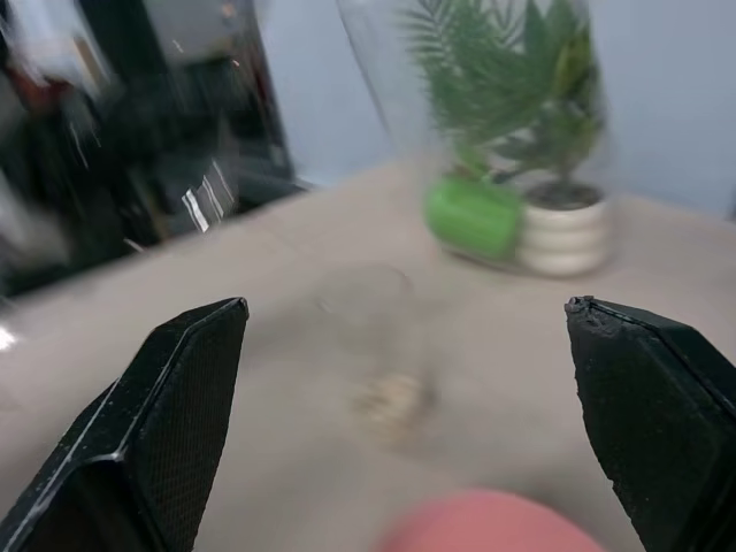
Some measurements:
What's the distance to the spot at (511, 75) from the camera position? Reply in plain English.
It's 366 mm away.
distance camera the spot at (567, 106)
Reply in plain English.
Depth: 363 mm.
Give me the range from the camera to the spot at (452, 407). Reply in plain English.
The spot at (452, 407) sits about 342 mm away.
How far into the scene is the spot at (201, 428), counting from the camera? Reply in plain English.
Estimated at 73 mm.
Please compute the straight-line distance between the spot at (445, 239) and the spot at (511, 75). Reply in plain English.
Looks like 166 mm.
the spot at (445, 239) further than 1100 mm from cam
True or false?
false
